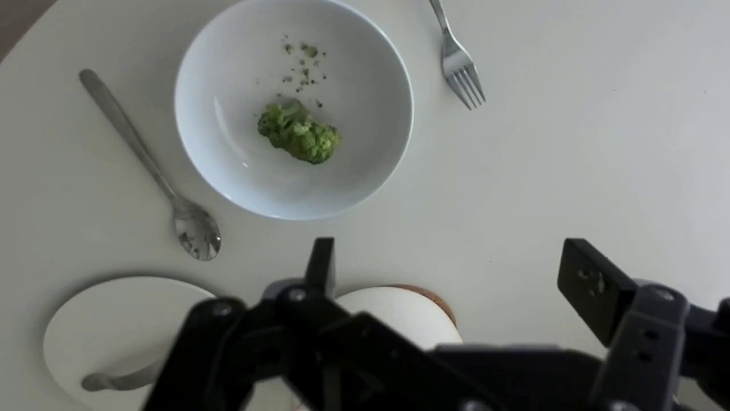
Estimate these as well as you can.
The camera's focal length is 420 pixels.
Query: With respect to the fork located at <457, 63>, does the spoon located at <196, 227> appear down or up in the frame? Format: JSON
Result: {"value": "down"}
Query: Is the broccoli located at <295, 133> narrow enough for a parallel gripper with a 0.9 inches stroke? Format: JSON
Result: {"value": false}
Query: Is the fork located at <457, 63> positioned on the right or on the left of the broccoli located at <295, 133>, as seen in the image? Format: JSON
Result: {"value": "right"}
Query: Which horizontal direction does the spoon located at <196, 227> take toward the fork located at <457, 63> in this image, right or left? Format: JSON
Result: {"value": "right"}
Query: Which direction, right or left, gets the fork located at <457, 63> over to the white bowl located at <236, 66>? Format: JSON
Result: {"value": "left"}
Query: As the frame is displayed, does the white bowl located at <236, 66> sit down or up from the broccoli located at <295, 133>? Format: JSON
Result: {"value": "up"}
